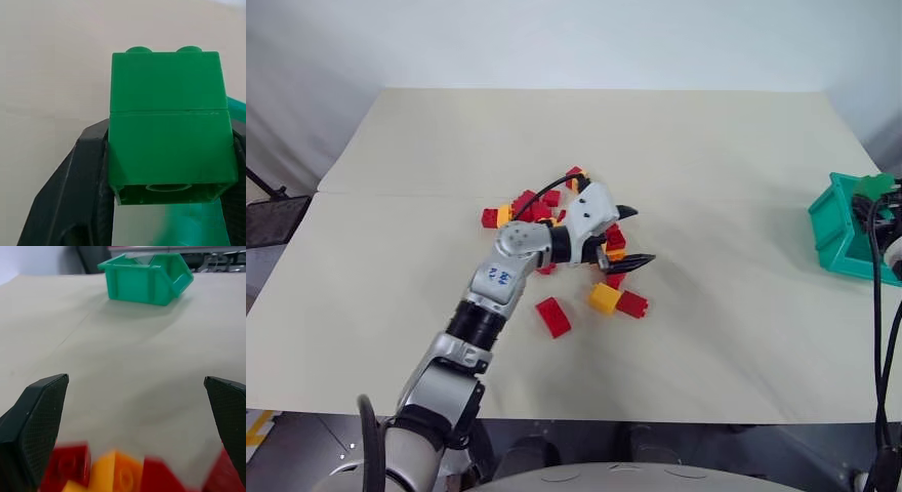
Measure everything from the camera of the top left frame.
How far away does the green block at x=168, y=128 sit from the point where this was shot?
The green block at x=168, y=128 appears at a camera distance of 7.7 centimetres.
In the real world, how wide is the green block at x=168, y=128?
Width-wise, the green block at x=168, y=128 comes in at 3.1 centimetres.
